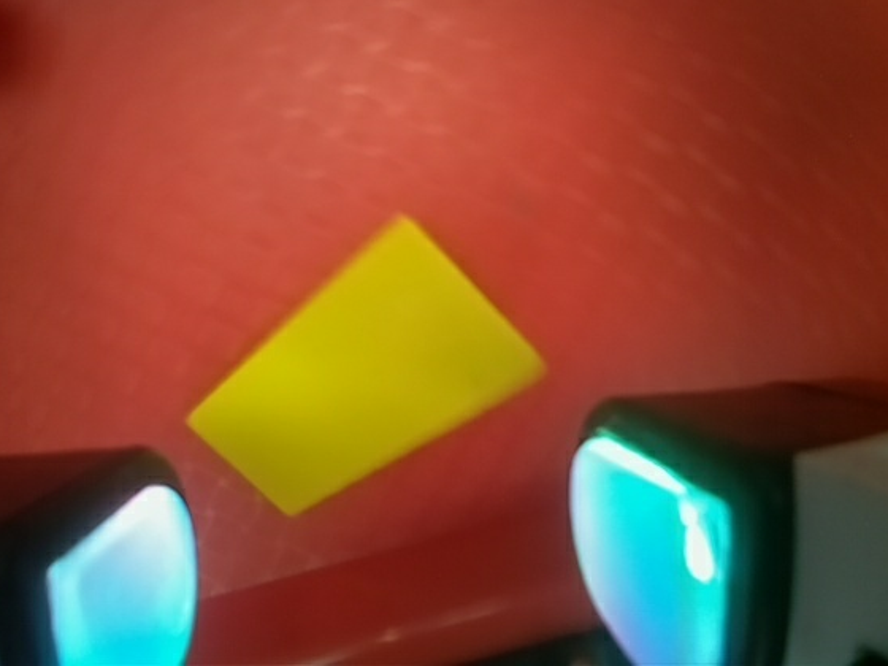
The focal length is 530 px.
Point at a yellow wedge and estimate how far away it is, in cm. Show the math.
Location: (371, 368)
Opposite edges: (261, 492), (476, 288)
Apparent size = sqrt((476 - 261)**2 + (492 - 288)**2) = 296 px
Actual size ~ 6.2 cm
Distance = focal length * actual size / apparent size = 530 * 6.2 / 296 = 11.1 cm
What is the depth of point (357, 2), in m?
0.097
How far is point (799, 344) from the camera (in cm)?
10.3
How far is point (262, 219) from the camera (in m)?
0.103
